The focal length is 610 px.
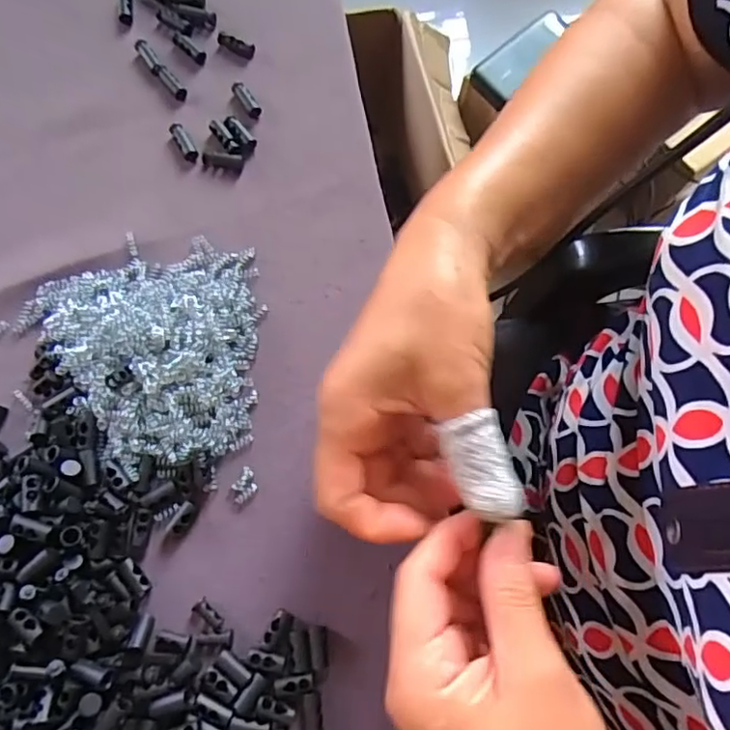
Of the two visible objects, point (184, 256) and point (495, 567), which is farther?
point (184, 256)

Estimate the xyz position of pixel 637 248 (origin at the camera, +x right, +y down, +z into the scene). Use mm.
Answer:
(190, -81, 422)

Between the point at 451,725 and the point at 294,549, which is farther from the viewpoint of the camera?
the point at 294,549

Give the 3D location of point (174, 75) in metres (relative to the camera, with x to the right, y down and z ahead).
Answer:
(-0.122, -0.184, 0.387)

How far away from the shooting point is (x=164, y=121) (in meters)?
0.38

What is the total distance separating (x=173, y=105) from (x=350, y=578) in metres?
0.31

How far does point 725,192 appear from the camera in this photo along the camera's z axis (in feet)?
0.74

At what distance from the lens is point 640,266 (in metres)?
0.43

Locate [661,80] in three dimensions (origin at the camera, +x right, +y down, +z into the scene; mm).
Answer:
(145, -139, 297)

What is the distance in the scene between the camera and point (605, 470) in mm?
289

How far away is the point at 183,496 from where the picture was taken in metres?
0.31

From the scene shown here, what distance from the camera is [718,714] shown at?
0.20m

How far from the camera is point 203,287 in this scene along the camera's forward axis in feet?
1.10

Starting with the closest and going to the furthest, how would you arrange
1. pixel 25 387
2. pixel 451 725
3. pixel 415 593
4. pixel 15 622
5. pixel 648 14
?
pixel 451 725
pixel 415 593
pixel 15 622
pixel 648 14
pixel 25 387

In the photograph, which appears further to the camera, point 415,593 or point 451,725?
point 415,593

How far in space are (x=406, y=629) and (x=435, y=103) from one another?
0.73 m

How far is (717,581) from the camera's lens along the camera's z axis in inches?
8.04

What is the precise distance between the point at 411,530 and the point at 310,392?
0.11m

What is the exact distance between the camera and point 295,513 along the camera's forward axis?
1.012 ft

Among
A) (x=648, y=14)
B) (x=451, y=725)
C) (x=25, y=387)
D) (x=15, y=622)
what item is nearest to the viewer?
(x=451, y=725)

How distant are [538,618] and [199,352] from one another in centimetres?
20.5

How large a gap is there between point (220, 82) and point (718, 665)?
40.0cm

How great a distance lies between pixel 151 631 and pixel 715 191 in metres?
0.31
